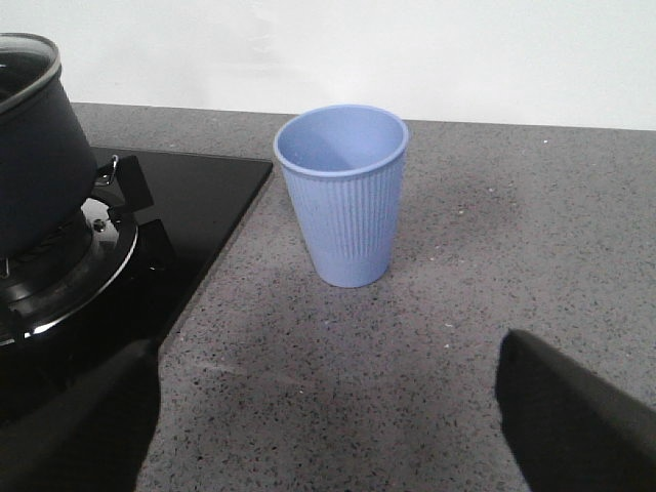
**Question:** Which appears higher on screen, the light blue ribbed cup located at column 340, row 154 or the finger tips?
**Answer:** the light blue ribbed cup located at column 340, row 154

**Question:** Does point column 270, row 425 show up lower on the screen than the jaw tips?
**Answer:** yes

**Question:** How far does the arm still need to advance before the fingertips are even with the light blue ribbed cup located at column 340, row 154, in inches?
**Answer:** roughly 9.7 in

